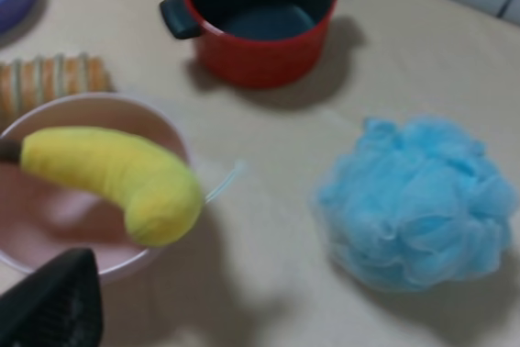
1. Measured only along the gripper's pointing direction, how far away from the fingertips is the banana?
Along the tool axis, the banana sits beyond the tool tip by 253 mm.
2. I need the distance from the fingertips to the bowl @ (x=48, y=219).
Distance from the claw tips to the bowl @ (x=48, y=219) is estimated at 384 mm.
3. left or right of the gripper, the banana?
Relative to the gripper, the banana is on the left.
